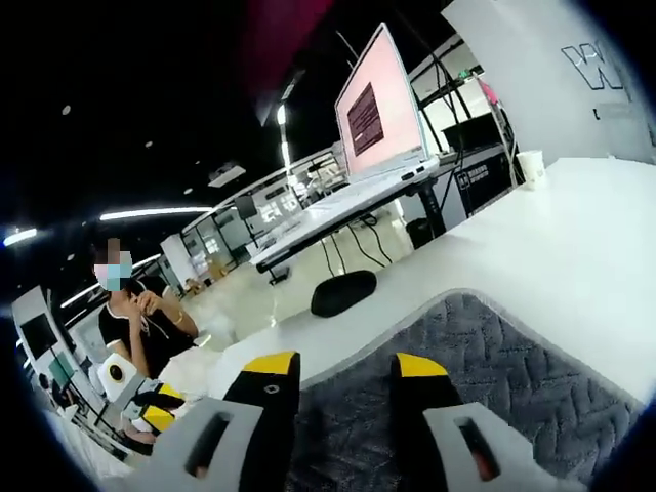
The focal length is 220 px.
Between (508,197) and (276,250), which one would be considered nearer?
(276,250)

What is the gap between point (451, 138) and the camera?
2.72 metres

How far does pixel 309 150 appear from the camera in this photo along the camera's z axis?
5.10 meters

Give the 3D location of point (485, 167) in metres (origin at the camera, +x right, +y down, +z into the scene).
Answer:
(1.439, -0.885, 1.656)

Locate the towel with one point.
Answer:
(513, 379)

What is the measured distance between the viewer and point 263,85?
39.6 centimetres

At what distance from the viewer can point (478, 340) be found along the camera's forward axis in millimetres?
127

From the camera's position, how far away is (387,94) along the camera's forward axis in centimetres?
25.6

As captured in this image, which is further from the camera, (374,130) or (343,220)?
(374,130)

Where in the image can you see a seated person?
(139,313)

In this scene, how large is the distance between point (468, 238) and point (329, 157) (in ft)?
18.12

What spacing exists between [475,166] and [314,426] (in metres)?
2.22

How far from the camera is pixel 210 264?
5028mm

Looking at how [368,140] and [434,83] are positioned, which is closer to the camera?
[368,140]

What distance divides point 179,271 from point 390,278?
6.25 metres

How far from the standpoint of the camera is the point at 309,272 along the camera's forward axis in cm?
308.9

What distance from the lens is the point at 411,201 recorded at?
95.31 inches

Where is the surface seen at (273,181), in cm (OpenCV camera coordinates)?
(-167.8, -188.0, 502.5)

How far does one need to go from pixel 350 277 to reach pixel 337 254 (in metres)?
2.98
